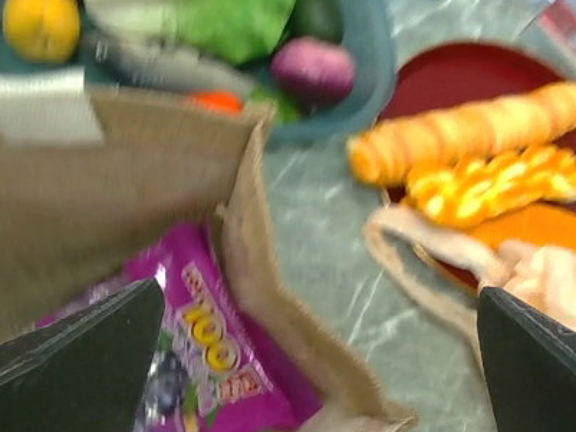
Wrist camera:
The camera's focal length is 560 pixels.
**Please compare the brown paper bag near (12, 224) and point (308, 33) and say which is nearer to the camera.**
brown paper bag near (12, 224)

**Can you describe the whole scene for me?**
A gripper is held over an open brown bag with a shiny purple package inside, on a grey-green marbled surface. Behind it is a teal container of colourful vegetable-like items, including something leafy and green. To the right, a dark red round plate or tray holds bread-like items next to some pale fabric-like material.

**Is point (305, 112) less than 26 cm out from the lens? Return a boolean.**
false

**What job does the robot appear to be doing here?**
It seems to be packing or unpacking groceries using a brown bag.

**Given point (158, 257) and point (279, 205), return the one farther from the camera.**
point (279, 205)

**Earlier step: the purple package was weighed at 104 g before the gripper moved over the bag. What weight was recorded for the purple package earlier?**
104 g

